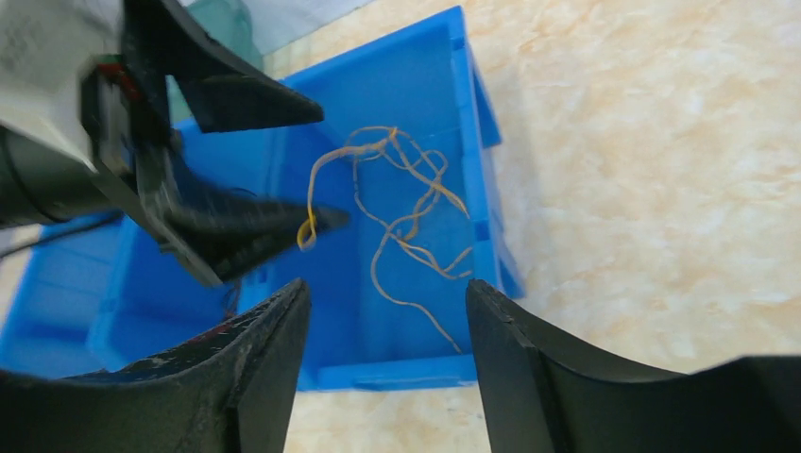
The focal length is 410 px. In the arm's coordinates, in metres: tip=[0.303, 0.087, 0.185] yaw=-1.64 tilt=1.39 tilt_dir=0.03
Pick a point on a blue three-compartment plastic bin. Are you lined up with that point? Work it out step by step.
Blue three-compartment plastic bin: pixel (98, 316)
Spot straight below the gripper: (501, 363)
Offset right in the picture ≈ -0.282 m
Offset up in the picture ≈ 0.037 m
Picture right, in the arm's axes = (cos(yaw), sin(yaw)) = (cos(-1.64), sin(-1.64)) = (-0.069, -0.998)
Picture up, in the arm's axes = (-sin(yaw), cos(yaw)) = (0.998, -0.069)
Move = offset right × picture right + offset up × picture up = -0.282 × (-0.069, -0.998) + 0.037 × (0.998, -0.069) = (0.056, 0.279) m
New position = tip + move = (0.303, 0.087) + (0.056, 0.279) = (0.359, 0.366) m
Distance to move = √(0.056² + 0.279²) = 0.285 m
Lined up (within 0.02 m)? 0.285 ≥ 0.02, so no
